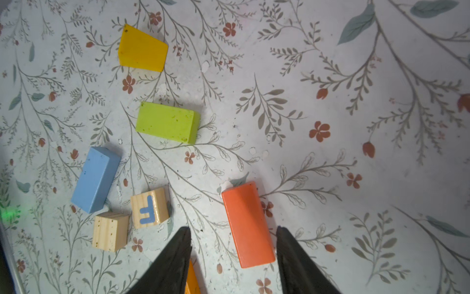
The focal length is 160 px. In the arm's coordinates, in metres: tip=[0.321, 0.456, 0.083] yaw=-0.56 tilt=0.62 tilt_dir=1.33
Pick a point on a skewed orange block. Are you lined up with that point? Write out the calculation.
Skewed orange block: pixel (248, 223)
Where the gripper would land if lowered vertically: (243, 213)
Offset right in the image ≈ 0.004 m
Offset up in the image ≈ -0.008 m
Image right, in the arm's axes = (cos(yaw), sin(yaw)) = (cos(-0.56), sin(-0.56)) = (0.847, -0.531)
Image up, in the arm's axes = (-sin(yaw), cos(yaw)) = (0.531, 0.847)
Move = offset right × image right + offset up × image up = 0.004 × (0.847, -0.531) + (-0.008) × (0.531, 0.847) = (-0.001, -0.009) m
New position = tip + move = (0.321, 0.456) + (-0.001, -0.009) = (0.320, 0.447) m
Length of the move = √((-0.001)² + (-0.009)²) = 0.009 m
Lined up (within 0.02 m)? 0.009 < 0.02, so yes
